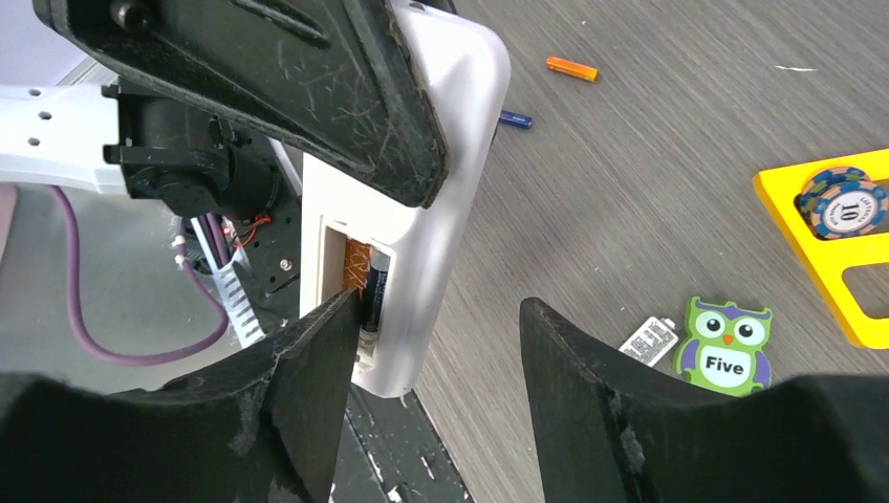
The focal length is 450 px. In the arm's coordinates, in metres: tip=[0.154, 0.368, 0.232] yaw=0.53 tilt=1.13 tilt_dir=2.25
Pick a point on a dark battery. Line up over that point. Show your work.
Dark battery: at (376, 286)
Going straight down, the gripper lands at: (437, 304)
Offset right in the picture ≈ -0.013 m
Offset up in the picture ≈ 0.004 m
Picture right, in the arm's axes = (cos(yaw), sin(yaw)) = (cos(0.53), sin(0.53)) = (0.863, 0.506)
Picture up, in the arm's axes = (-sin(yaw), cos(yaw)) = (-0.506, 0.863)
Move = offset right · picture right + offset up · picture up = -0.013 · (0.863, 0.506) + 0.004 · (-0.506, 0.863) = (-0.013, -0.003) m
New position = tip + move = (0.154, 0.368) + (-0.013, -0.003) = (0.141, 0.365) m
Length of the move = √((-0.013)² + (-0.003)²) = 0.013 m
Lined up already (within 0.02 m)? 0.013 < 0.02, so yes
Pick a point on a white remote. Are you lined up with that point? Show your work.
White remote: at (462, 157)
Going straight down, the gripper lands at: (437, 304)
Offset right in the picture ≈ 0.021 m
Offset up in the picture ≈ 0.028 m
Picture right, in the arm's axes = (cos(yaw), sin(yaw)) = (cos(0.53), sin(0.53)) = (0.863, 0.506)
Picture up, in the arm's axes = (-sin(yaw), cos(yaw)) = (-0.506, 0.863)
Move = offset right · picture right + offset up · picture up = 0.021 · (0.863, 0.506) + 0.028 · (-0.506, 0.863) = (0.004, 0.035) m
New position = tip + move = (0.154, 0.368) + (0.004, 0.035) = (0.158, 0.403) m
Length of the move = √(0.004² + 0.035²) = 0.035 m
Lined up (within 0.02 m)? 0.035 ≥ 0.02, so no
